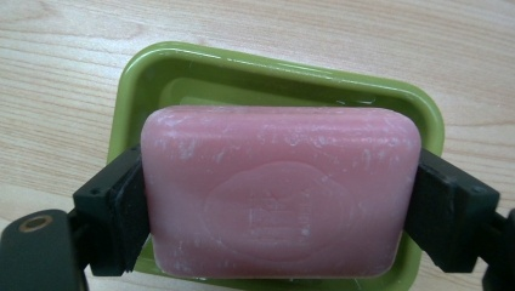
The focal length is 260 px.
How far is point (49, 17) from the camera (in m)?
0.137
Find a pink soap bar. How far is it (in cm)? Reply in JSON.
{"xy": [279, 182], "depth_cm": 7.0}
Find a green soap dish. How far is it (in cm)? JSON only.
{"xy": [177, 73], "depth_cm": 11.3}
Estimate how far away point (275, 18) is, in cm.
13.5
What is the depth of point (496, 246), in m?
0.061
